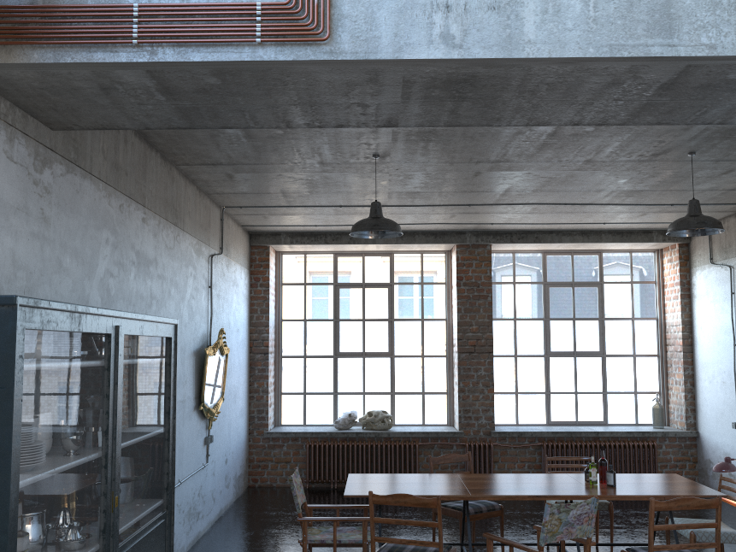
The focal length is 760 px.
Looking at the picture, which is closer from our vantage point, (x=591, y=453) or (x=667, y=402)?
(x=591, y=453)

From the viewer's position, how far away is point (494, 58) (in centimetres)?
352

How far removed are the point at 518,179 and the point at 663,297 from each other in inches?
215

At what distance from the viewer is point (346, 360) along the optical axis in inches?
491

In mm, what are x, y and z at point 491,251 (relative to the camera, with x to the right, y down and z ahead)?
(1917, -379, 11824)

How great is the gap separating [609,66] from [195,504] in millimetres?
6494

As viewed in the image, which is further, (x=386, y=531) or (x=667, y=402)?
(x=667, y=402)

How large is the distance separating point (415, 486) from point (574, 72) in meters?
4.06

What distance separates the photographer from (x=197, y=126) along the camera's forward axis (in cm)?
455

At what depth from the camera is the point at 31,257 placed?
14.2 ft

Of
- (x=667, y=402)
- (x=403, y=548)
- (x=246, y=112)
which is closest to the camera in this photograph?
(x=246, y=112)

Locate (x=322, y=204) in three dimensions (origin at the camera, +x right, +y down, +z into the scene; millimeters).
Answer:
(-571, -898, 9543)

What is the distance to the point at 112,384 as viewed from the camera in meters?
3.97

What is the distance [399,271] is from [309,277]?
1510 millimetres

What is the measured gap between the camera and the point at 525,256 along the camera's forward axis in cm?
1260

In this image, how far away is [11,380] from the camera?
9.41 ft

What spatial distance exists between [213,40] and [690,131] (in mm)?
4468

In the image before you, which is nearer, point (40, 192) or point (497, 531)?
point (40, 192)

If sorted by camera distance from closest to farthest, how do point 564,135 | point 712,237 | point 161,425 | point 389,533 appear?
point 161,425
point 564,135
point 389,533
point 712,237

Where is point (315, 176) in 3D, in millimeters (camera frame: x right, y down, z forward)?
(-549, -1048, 7983)

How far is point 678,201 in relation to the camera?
9422 millimetres

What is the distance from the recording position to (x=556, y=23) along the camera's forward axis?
3.52 metres

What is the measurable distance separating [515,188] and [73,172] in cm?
515
